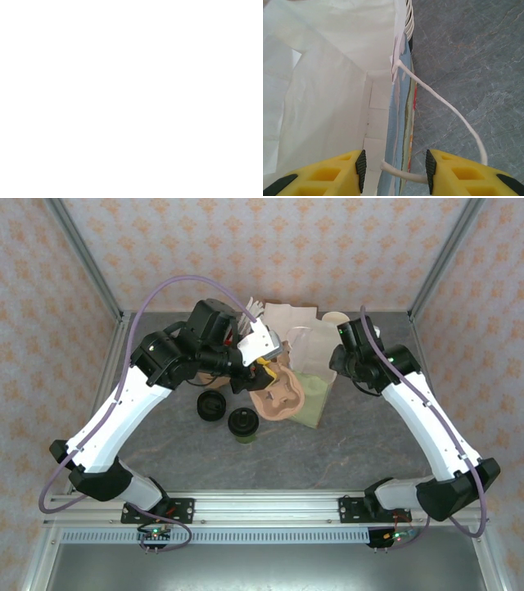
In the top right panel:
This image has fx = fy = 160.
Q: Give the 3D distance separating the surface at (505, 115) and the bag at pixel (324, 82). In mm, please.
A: The vector from the surface at (505, 115) to the bag at pixel (324, 82) has a length of 348mm.
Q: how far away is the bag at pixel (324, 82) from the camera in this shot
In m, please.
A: Looking through the camera, the bag at pixel (324, 82) is about 0.233m away.
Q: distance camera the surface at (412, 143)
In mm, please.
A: Relative to the camera, the surface at (412, 143) sits at a depth of 349mm.
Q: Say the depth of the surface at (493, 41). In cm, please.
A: The surface at (493, 41) appears at a camera distance of 36.2cm.
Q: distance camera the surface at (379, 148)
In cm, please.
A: The z-distance from the camera to the surface at (379, 148) is 36.0cm.
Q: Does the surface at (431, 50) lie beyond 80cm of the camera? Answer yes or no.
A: no
